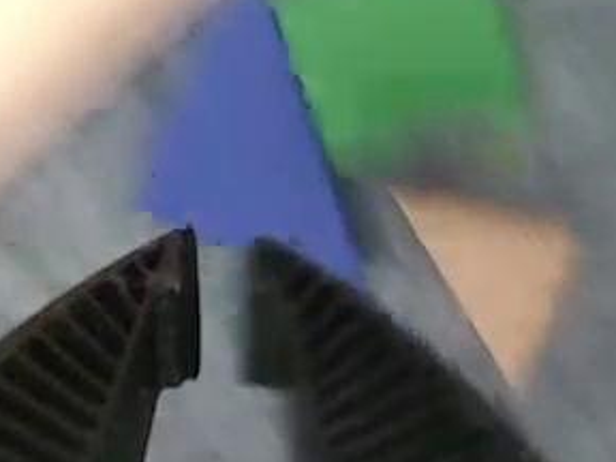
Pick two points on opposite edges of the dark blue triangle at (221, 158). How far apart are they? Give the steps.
Actual span: about 3.0 cm
Opposite edges: (145, 185), (313, 128)
Span in pixels = sqrt((313 - 145)^2 + (185 - 128)^2) = 177 px
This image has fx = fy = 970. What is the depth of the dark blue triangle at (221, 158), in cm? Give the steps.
Distance = focal length * actual span / span in pixels = 970 * 3.0 / 177 = 16.4 cm
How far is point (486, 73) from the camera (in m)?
0.160
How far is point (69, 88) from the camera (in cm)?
15.8
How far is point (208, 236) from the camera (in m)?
0.167
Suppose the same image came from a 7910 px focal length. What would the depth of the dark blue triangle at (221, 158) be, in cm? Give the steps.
Distance = focal length * actual span / span in pixels = 7910 * 3.0 / 177 = 134.1 cm
